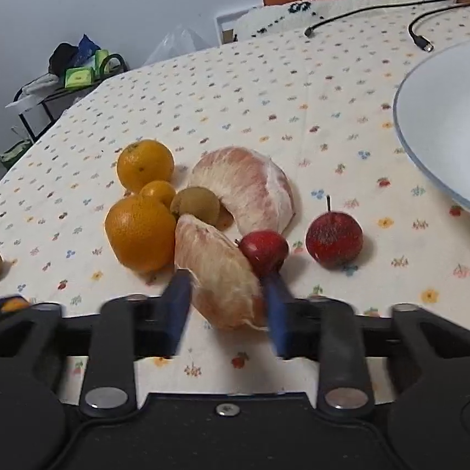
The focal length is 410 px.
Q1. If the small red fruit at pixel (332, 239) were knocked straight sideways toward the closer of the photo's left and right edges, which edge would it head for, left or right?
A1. right

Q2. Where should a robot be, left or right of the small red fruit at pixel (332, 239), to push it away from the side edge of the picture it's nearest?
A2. right

